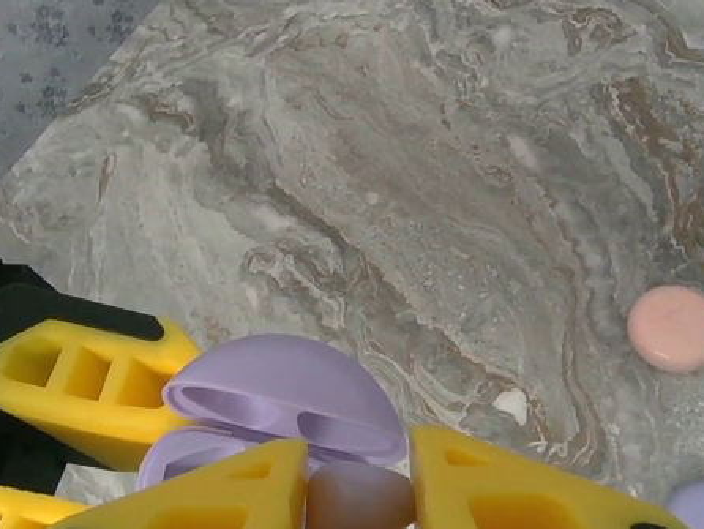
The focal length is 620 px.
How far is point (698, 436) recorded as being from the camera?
34.0 cm

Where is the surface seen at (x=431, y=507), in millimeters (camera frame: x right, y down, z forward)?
(9, 27, 71)

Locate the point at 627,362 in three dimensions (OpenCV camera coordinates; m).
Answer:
(0.162, 0.057, 0.366)

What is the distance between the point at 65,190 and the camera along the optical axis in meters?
0.572

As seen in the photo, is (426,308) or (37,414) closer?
(37,414)

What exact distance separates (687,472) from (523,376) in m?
0.098

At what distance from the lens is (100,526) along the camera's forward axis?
6.7cm

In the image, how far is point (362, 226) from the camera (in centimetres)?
45.7

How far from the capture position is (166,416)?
12.9 centimetres

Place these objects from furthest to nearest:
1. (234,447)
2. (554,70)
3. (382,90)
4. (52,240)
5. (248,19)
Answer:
(248,19), (52,240), (382,90), (554,70), (234,447)

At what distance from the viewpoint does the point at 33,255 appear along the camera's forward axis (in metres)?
0.552

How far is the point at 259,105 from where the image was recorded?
1.769ft

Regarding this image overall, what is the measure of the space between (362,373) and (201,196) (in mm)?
423

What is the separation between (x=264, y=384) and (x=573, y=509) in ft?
0.199

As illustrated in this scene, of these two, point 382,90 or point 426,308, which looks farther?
point 382,90

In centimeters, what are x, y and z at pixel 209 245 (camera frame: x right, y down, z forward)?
(-11.5, -1.6, 49.5)

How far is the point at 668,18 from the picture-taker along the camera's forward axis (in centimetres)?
44.7

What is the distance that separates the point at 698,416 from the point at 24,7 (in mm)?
682

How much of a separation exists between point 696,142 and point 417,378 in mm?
242

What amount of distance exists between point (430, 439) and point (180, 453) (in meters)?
0.054

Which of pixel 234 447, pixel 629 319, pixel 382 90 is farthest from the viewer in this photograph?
pixel 382 90

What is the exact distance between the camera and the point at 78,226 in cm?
54.8
